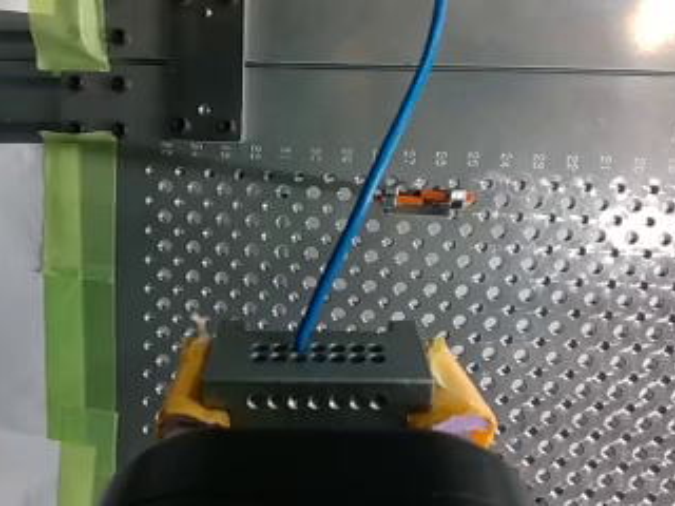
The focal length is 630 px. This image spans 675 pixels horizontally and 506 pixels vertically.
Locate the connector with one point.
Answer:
[319,365]

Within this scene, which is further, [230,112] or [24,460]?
[24,460]

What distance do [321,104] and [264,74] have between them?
4.2 centimetres

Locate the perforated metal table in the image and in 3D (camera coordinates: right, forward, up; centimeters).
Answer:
(595, 317), at (16.5, 41.5, -4.1)

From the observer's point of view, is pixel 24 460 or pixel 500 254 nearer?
pixel 500 254

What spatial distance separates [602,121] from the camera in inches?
15.88

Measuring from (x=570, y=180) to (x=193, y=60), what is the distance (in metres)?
0.251

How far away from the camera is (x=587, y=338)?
41.6 centimetres

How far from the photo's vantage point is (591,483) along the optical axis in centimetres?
42.6

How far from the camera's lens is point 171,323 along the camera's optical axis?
0.431 m

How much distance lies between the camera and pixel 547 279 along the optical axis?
41.6cm

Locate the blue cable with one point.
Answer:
(334, 275)

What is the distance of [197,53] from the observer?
16.11 inches

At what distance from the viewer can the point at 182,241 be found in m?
0.425

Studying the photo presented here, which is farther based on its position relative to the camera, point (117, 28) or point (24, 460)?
point (24, 460)

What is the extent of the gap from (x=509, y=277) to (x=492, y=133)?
0.092 m

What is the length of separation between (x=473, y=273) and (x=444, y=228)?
0.035 meters

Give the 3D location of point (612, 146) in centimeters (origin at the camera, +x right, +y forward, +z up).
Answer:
(17.0, 40.4, 6.6)

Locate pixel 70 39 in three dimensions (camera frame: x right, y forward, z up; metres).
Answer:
(-0.174, 0.412, 0.139)

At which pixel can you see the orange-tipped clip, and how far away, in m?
[429, 197], 0.255 m

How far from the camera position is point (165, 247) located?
0.427m
